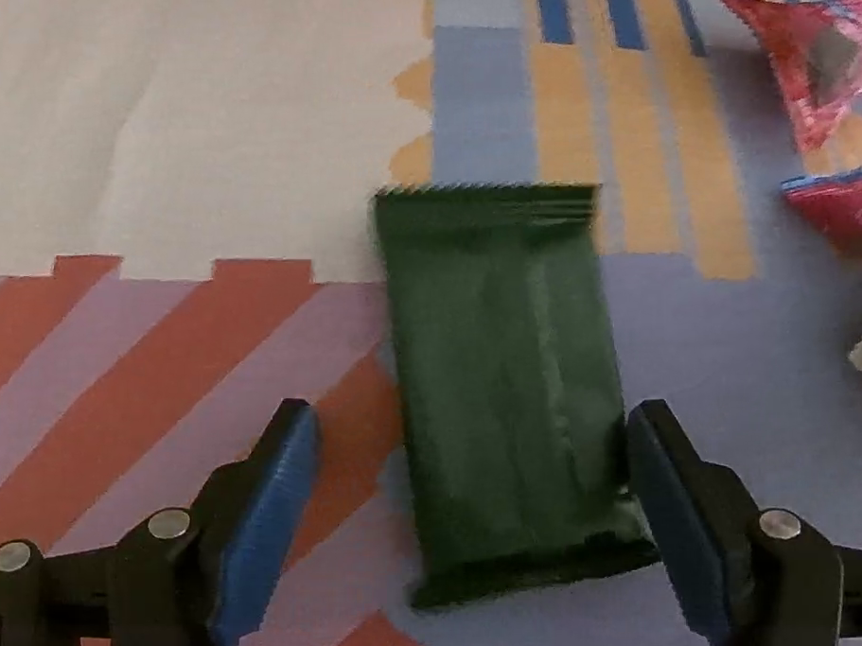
How wide is the dark green packet from the gripper's point of view in inches? Reply in plain English.
The dark green packet measures 1.9 inches across.
From the dark green packet at pixel <496, 291>, how far is the colourful patterned cloth at pixel <54, 164> in inches? Reply in plain English.
The direct distance between the dark green packet at pixel <496, 291> and the colourful patterned cloth at pixel <54, 164> works out to 5.4 inches.
